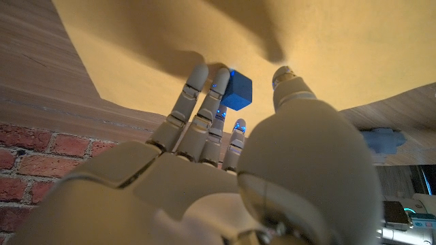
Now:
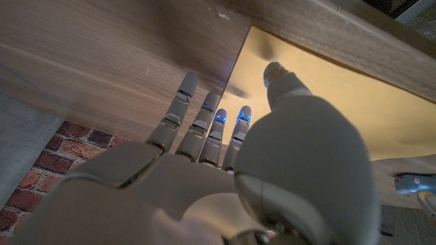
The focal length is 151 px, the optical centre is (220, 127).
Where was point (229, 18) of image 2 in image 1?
out of view
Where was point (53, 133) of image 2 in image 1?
out of view
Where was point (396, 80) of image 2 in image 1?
out of view
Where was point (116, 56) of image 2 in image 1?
out of view
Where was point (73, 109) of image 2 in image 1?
out of view
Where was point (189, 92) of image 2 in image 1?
moved
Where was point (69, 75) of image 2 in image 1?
out of view
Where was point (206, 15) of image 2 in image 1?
out of view
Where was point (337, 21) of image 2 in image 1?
out of view
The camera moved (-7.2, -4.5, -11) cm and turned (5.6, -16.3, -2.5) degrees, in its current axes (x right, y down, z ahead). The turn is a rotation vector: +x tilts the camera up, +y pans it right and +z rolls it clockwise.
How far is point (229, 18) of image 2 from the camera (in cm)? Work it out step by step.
Same point in image 1: out of view, so can't triangulate
Depth ≈ 12.0 cm
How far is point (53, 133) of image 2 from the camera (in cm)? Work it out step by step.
Same point in image 1: out of view, so can't triangulate
Depth ≈ 65.1 cm
